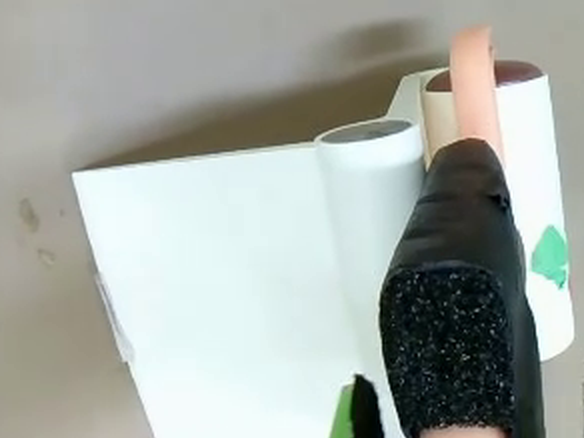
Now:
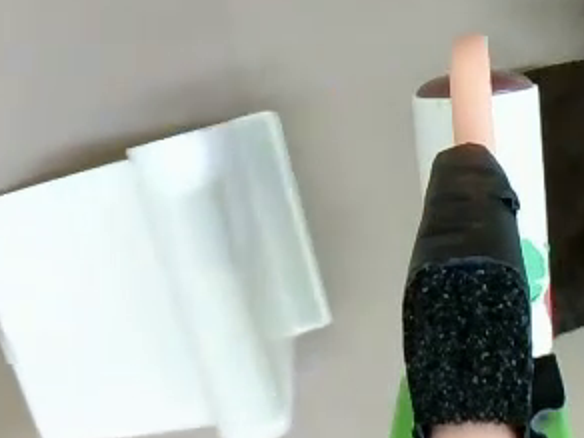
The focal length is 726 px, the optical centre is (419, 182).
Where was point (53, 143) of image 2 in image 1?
[194, 88]
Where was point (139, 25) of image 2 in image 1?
out of view
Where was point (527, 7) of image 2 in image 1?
out of view
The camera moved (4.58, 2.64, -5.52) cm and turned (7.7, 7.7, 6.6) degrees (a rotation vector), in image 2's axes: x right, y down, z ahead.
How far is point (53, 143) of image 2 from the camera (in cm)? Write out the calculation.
Match in image 1: (194, 88)
Lens distortion: too large to triangulate
Depth by eye ≈ 27.3 cm
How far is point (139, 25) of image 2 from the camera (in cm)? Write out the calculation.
Match in image 1: out of view, so can't triangulate
Depth by eye ≈ 30.1 cm
